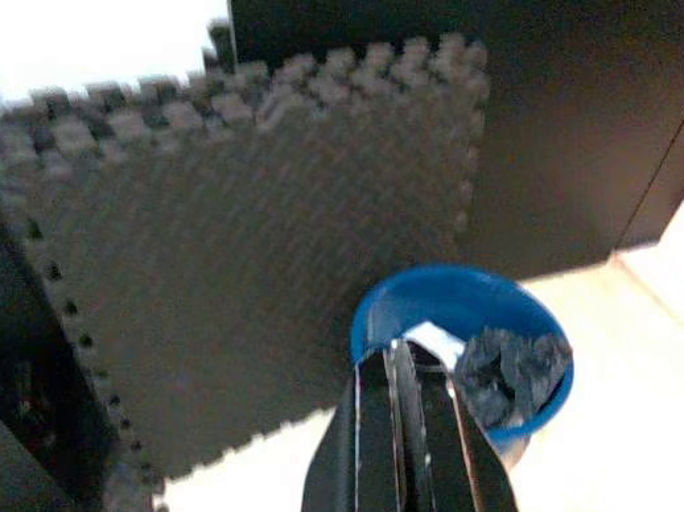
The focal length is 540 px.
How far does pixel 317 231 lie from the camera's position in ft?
2.280

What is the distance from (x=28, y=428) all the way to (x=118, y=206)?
0.315 m

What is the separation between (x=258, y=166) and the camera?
1.997 feet

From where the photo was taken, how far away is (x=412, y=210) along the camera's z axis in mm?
757

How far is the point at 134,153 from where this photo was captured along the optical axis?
532 millimetres

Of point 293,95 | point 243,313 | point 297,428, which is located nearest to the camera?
point 293,95

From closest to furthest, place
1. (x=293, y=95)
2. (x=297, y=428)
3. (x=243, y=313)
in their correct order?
(x=293, y=95) → (x=243, y=313) → (x=297, y=428)

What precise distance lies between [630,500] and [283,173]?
754 mm

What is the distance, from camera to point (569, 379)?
2.349ft

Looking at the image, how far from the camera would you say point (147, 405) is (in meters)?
0.738

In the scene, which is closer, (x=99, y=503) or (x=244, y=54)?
(x=244, y=54)

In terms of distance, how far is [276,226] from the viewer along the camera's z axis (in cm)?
65.9

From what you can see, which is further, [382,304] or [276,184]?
[382,304]

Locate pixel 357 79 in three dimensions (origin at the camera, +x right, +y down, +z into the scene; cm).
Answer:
(1.7, -20.2, 62.8)

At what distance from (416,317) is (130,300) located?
1.458 feet

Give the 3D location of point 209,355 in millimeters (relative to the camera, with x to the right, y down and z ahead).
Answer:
(-179, 134, 733)

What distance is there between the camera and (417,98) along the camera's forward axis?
2.159 feet

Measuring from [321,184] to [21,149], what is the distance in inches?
12.12

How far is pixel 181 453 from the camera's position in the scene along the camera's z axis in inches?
32.52

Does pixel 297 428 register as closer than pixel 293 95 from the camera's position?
No

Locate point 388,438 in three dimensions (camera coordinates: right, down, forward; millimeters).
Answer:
(7, 26, 78)

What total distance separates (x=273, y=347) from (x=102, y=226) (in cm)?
31.3

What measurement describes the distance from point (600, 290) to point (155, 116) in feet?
3.258
